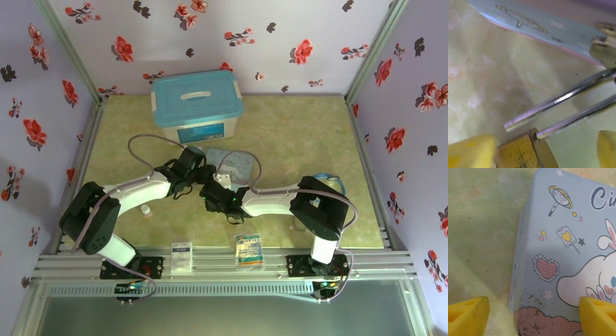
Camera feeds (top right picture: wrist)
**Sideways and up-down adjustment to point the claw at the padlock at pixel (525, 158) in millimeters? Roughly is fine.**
9 millimetres left; 2 millimetres down

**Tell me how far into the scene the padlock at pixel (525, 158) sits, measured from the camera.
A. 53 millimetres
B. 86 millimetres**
B

